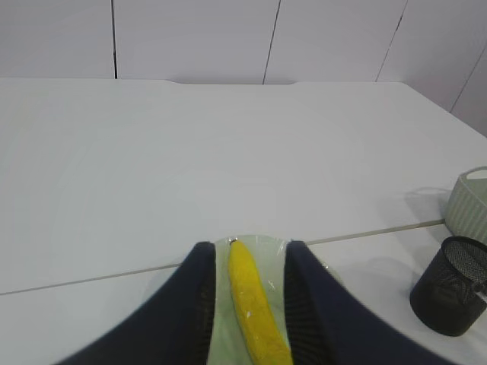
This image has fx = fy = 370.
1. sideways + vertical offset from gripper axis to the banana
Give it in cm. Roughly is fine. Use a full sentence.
For the TCP to aim directly at the banana, the required in-plane correction is 1 cm right and 23 cm down.
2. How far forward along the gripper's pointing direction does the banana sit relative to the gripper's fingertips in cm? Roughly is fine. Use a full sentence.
Along the tool axis, the banana sits beyond the tool tip by 24 cm.
